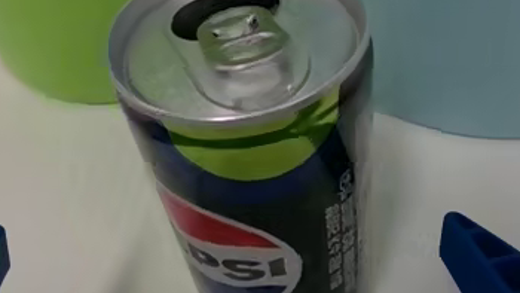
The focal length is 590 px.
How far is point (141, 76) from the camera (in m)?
0.110
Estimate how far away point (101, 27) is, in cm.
23.6
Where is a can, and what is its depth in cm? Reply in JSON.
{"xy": [253, 107], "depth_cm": 9.8}
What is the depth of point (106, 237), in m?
0.207
